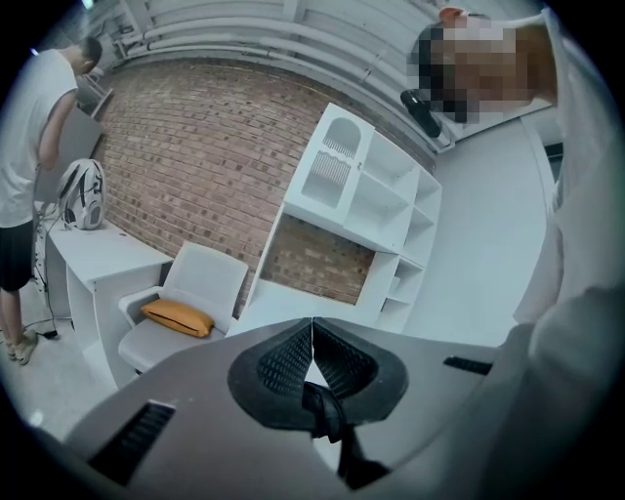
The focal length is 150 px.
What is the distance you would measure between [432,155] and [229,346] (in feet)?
6.80

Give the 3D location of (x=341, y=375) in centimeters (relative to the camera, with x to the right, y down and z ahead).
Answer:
(1.8, 7.9, 7.3)

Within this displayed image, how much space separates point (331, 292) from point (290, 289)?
1.002ft

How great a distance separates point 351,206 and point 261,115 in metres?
0.91

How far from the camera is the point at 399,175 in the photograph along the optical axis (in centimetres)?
92.0

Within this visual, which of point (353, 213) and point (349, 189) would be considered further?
point (353, 213)

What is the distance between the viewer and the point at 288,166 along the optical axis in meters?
0.88

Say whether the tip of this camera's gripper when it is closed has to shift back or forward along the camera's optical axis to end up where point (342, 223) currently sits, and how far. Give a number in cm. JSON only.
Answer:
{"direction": "forward", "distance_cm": 54.4}

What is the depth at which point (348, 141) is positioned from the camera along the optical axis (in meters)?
0.66

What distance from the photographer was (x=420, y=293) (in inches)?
39.53

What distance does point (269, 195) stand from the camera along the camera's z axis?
0.87 m

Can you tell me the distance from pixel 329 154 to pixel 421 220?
2.477 feet

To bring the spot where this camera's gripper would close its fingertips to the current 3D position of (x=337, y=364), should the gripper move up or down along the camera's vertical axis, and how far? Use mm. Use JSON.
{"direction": "down", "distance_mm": 20}

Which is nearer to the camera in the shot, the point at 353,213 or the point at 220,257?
the point at 220,257

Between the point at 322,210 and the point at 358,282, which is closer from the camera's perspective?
the point at 322,210

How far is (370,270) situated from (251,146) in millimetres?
1140

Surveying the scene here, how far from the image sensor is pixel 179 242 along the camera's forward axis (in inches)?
29.42

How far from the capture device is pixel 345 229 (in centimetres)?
70.9

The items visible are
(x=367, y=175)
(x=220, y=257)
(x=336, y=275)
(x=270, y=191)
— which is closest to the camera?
(x=367, y=175)

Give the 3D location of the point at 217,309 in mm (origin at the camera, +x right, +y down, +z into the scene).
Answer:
(-520, 340, 699)

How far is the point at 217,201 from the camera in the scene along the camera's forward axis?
79.3 cm

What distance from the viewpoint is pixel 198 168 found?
2.437 feet

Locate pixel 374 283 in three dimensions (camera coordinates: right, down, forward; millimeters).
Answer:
(392, 226, 868)

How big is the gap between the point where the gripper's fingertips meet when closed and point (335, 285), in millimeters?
935

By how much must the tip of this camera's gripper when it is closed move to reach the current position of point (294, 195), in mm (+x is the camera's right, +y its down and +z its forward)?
(-80, -271, 488)

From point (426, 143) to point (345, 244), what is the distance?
141.2 cm

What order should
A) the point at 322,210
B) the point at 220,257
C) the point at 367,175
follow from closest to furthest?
the point at 322,210 < the point at 367,175 < the point at 220,257
